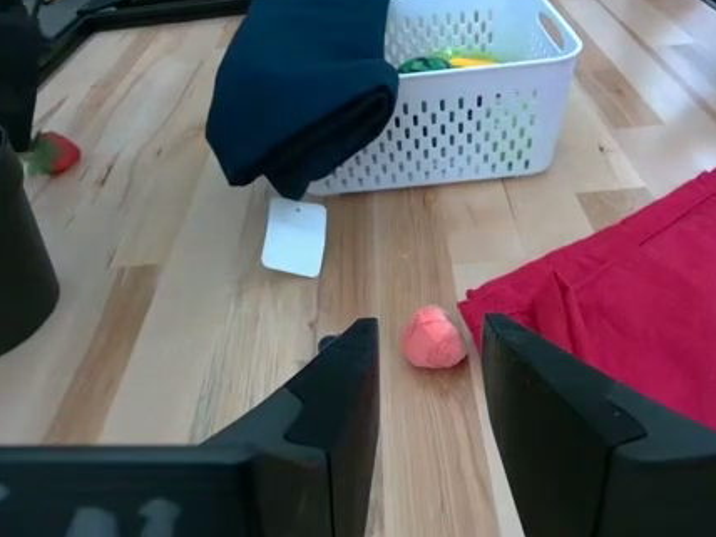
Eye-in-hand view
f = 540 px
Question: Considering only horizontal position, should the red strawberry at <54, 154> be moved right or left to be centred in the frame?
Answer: Right

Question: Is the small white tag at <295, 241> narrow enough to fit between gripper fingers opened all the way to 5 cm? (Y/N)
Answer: Y

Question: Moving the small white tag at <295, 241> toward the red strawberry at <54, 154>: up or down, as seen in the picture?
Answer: Up

